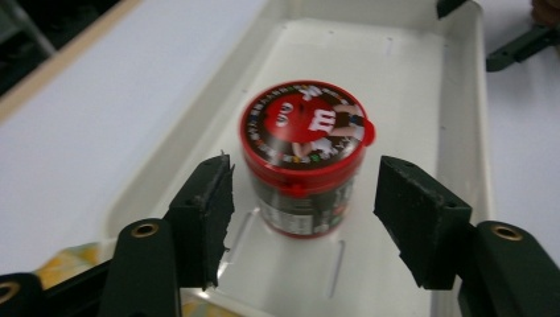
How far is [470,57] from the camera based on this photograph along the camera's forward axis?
9.26 inches

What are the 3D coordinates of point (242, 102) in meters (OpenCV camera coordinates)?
(-0.035, -0.053, 0.268)

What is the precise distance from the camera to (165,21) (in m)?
0.381

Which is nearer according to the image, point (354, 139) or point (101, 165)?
point (354, 139)

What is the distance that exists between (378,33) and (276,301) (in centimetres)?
28.5

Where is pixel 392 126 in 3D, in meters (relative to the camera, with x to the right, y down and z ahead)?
(0.092, -0.027, 0.235)

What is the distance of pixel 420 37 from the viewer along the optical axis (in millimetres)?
300

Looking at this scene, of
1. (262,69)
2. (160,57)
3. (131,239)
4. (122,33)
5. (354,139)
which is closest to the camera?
(131,239)

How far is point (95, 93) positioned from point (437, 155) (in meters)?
0.330

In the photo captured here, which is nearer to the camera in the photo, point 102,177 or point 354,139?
point 354,139

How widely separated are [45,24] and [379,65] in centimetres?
217.6

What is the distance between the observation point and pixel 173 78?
30.2cm

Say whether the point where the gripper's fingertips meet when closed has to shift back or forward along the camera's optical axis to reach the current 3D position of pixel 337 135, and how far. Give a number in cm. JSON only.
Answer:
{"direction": "forward", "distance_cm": 1.8}

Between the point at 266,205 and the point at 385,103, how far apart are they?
15.5 cm

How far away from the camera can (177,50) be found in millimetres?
332

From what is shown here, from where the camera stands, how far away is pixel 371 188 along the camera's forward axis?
0.203m

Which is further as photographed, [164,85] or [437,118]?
[164,85]

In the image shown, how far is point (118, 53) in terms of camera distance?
1.129 ft

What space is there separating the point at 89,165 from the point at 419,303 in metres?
0.263

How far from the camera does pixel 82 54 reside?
1.148 feet

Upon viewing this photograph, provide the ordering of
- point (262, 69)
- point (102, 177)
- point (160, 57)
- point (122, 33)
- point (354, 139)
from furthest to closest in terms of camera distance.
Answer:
point (122, 33), point (160, 57), point (262, 69), point (102, 177), point (354, 139)

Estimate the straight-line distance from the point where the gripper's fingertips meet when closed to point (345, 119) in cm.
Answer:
4.1

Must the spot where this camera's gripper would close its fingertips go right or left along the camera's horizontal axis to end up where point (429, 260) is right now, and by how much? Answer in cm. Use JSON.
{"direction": "right", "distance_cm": 2.9}

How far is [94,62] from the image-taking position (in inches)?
13.26

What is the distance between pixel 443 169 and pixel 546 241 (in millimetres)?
70

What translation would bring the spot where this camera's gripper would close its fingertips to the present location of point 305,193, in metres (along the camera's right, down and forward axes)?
(0.002, 0.009, 0.019)

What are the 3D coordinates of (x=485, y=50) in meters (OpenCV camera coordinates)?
(0.204, -0.107, 0.283)
